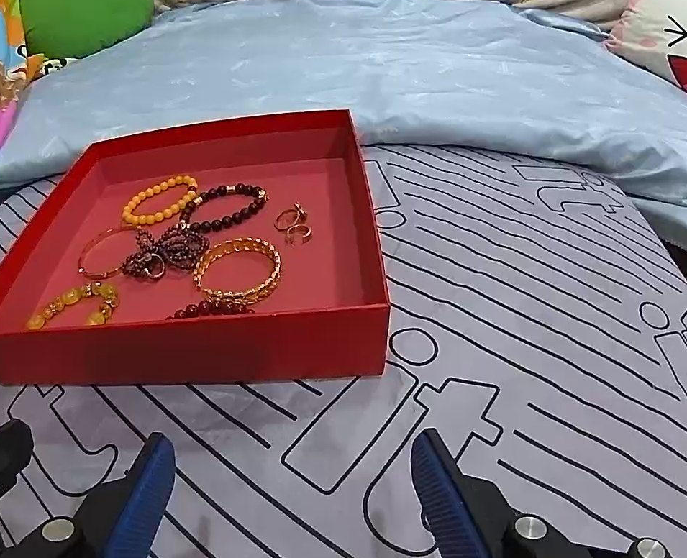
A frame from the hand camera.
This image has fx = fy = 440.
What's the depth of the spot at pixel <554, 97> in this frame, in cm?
About 46.9 centimetres from the camera.
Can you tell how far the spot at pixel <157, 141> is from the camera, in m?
About 0.365 metres.
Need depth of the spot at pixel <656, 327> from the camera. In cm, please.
Its depth is about 24.0 centimetres.
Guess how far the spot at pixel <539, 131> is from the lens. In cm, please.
39.3 centimetres.
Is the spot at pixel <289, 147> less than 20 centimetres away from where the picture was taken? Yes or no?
No.
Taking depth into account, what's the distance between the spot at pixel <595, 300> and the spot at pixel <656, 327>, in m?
Best guess: 0.049 metres.
